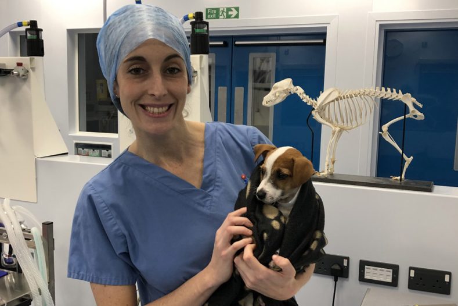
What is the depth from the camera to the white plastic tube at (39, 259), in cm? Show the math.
Edges: (35, 227), (45, 282)
Real size across the line of sight ≈ 21.7 cm
Size in the image = √((45 − 35)² + (282 − 227)²) = 56 px
Focal length ≈ 430 px
Depth = focal length × real size ÷ size in the image = 430 × 21.7 ÷ 56 = 166.6 cm
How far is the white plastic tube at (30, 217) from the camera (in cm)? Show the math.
Edges: (15, 205), (42, 235)
Real size across the line of sight ≈ 16.2 cm
Size in the image = √((42 − 15)² + (235 − 205)²) = 40 px
Depth = focal length × real size ÷ size in the image = 430 × 16.2 ÷ 40 = 174.2 cm
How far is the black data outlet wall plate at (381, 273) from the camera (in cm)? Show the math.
Edges: (358, 270), (398, 276)
Real size across the line of sight ≈ 14.6 cm
Size in the image = √((398 − 358)² + (276 − 270)²) = 40 px
Depth = focal length × real size ÷ size in the image = 430 × 14.6 ÷ 40 = 156.9 cm
